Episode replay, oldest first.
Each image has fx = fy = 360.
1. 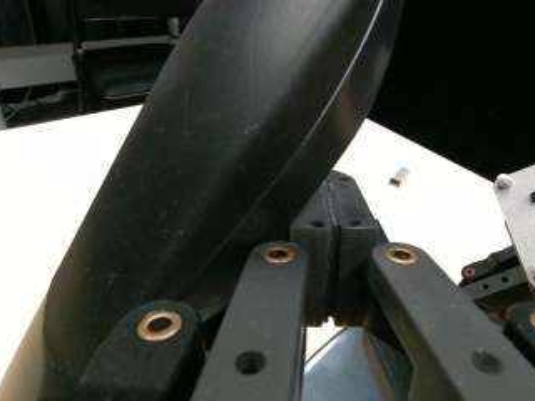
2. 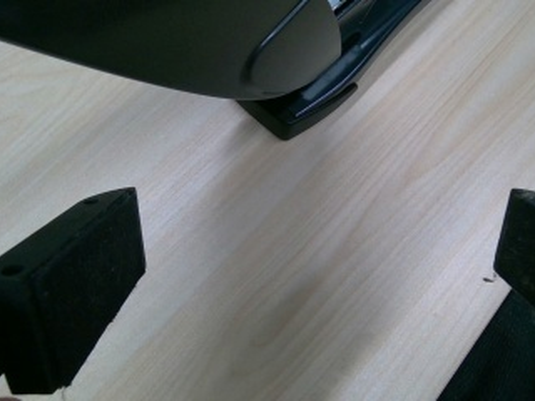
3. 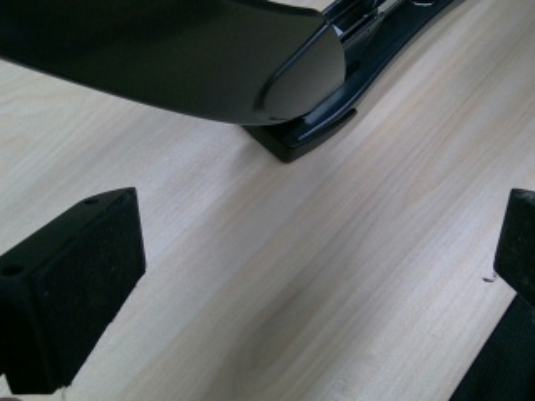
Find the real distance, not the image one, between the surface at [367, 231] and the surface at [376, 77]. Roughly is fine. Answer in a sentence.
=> Going straight from the surface at [367, 231] to the surface at [376, 77] covers 8 cm.
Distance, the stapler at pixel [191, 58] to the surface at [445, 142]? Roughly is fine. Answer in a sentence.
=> The direct distance between the stapler at pixel [191, 58] and the surface at [445, 142] works out to 16 cm.
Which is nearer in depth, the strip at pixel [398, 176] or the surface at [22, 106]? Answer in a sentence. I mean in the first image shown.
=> Of the strip at pixel [398, 176] and the surface at [22, 106], the lower depth value goes to the strip at pixel [398, 176].
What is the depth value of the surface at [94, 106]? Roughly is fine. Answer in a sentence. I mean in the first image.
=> The z-distance from the camera to the surface at [94, 106] is 117 cm.
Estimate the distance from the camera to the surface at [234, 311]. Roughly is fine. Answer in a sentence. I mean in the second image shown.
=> Measured from the camera, the surface at [234, 311] is 16 cm away.
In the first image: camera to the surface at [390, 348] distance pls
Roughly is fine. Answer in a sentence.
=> Relative to the camera, the surface at [390, 348] sits at a depth of 7 cm.
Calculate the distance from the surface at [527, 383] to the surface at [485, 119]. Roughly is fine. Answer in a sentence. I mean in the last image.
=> The 3D distance between the surface at [527, 383] and the surface at [485, 119] comes to 14 cm.
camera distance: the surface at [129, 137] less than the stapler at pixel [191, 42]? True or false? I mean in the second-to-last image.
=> False.
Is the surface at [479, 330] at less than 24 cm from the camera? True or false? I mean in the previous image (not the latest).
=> True.
